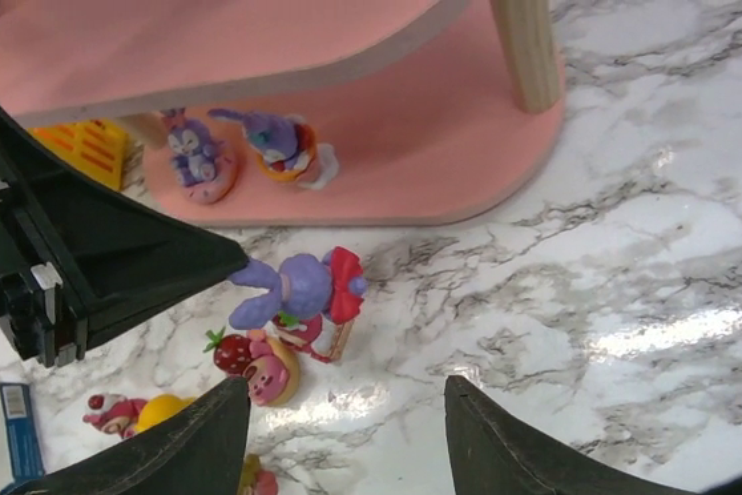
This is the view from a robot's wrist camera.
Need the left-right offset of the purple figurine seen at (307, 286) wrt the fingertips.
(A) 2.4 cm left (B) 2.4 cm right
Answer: (A)
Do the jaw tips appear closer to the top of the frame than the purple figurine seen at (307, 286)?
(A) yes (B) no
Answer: (B)
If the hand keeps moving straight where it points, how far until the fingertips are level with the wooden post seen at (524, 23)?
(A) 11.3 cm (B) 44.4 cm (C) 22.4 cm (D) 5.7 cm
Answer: (C)
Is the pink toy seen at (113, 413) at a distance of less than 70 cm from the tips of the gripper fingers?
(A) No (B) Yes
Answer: (B)
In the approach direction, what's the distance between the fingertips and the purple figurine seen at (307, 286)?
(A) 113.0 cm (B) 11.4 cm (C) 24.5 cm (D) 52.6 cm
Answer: (B)
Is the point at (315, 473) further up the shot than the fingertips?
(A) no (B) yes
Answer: (A)
